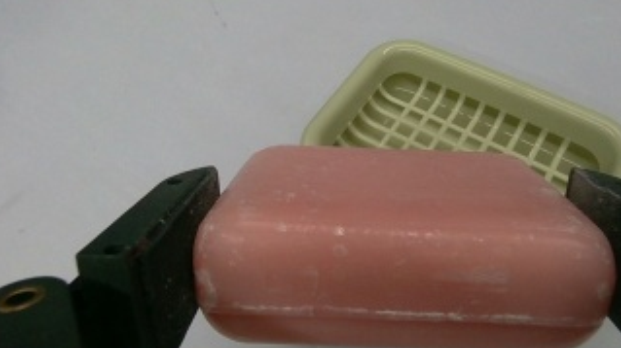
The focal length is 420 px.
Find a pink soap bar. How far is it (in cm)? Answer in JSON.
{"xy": [372, 247], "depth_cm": 6.9}
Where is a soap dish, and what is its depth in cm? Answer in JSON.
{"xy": [417, 100], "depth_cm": 20.3}
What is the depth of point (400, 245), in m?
0.070
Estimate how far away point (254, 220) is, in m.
0.072
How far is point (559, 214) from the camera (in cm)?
7.6
